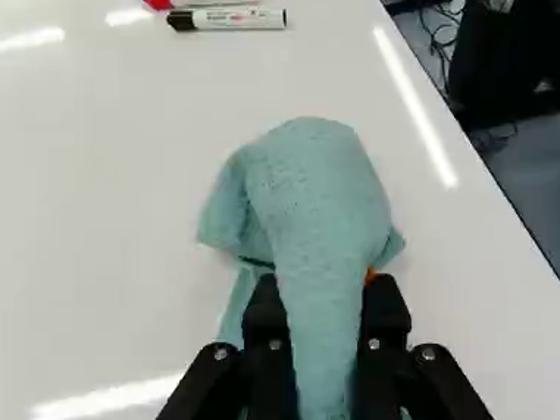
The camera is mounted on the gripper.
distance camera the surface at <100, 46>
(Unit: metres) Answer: 0.370 meters
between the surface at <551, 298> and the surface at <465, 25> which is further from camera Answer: the surface at <465, 25>
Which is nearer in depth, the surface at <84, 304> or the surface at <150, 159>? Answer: the surface at <84, 304>
